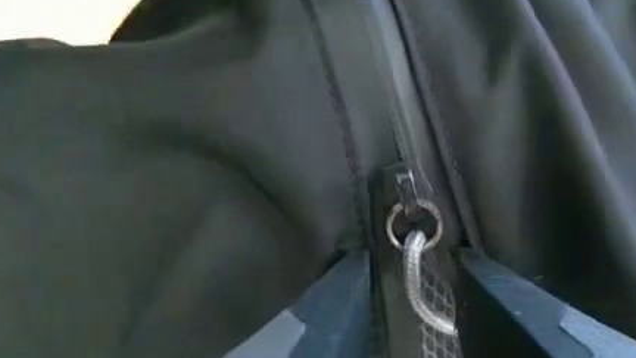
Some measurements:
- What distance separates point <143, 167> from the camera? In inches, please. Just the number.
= 6.4
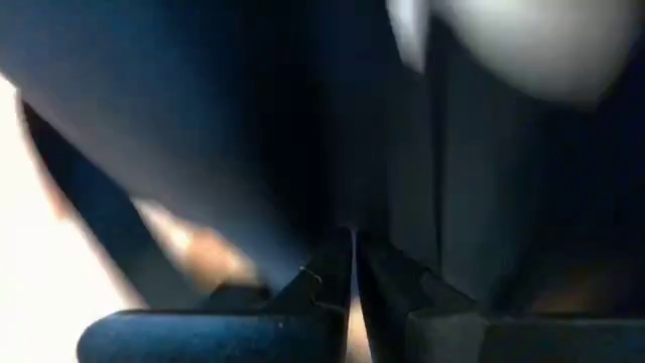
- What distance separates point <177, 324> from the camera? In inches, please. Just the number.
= 1.3
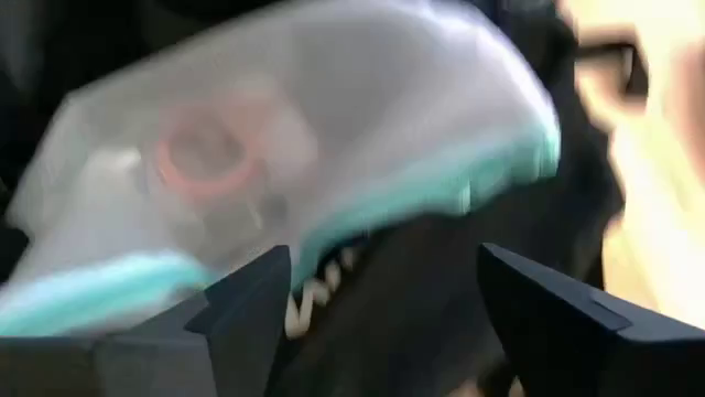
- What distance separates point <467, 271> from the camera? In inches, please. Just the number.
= 7.9
